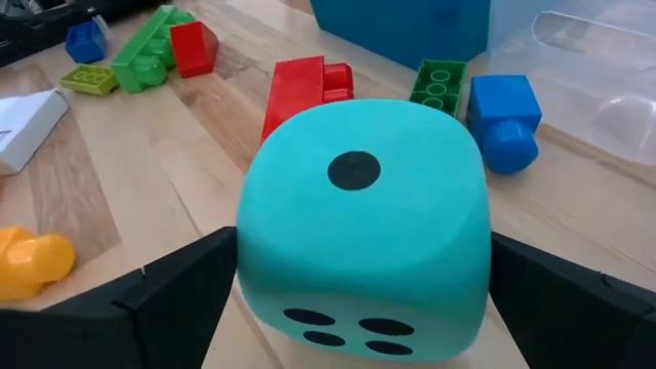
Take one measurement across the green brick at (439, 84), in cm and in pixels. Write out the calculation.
True span ≈ 3.2 cm
Endpoints: (416, 79), (461, 89)
Span in pixels = √((461 − 416)² + (89 − 79)²) = 46 px
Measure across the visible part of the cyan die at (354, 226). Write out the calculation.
True span ≈ 7.2 cm
Endpoints: (238, 217), (490, 237)
Span in pixels = √((490 − 238)² + (237 − 217)²) = 253 px
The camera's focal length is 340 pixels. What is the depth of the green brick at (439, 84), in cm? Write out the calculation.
Distance = focal length × true span ÷ span in pixels = 340 × 3.2 ÷ 46 = 23.7 cm
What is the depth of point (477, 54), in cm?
27.3
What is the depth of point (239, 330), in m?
0.164
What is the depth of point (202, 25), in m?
0.327
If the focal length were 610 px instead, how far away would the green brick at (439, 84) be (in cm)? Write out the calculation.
Distance = focal length × true span ÷ span in pixels = 610 × 3.2 ÷ 46 = 42.4 cm
